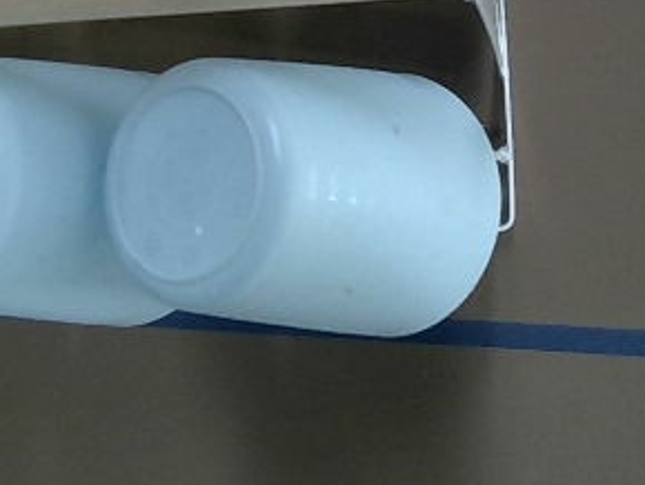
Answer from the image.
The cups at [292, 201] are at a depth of 22.0 centimetres.
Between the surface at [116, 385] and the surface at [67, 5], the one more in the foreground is the surface at [67, 5].
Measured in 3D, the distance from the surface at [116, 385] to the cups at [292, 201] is 20.8 centimetres.
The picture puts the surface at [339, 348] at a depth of 38.8 centimetres.
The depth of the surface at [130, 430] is 40.6 centimetres.
